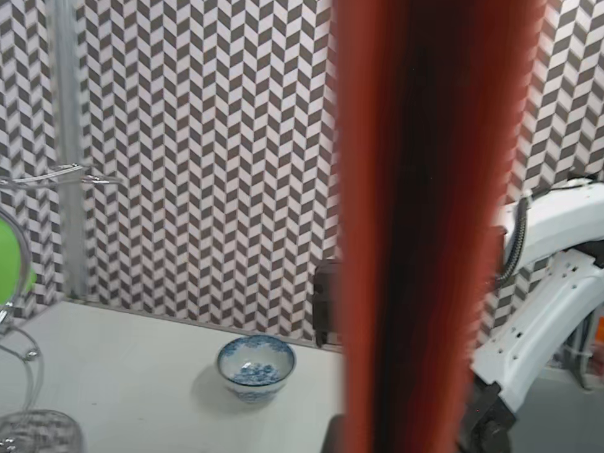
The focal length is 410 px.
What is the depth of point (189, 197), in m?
0.82
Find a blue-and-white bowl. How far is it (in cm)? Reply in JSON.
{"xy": [257, 359], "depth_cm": 67.1}
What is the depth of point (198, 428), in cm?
56.6
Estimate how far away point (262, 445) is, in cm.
55.4
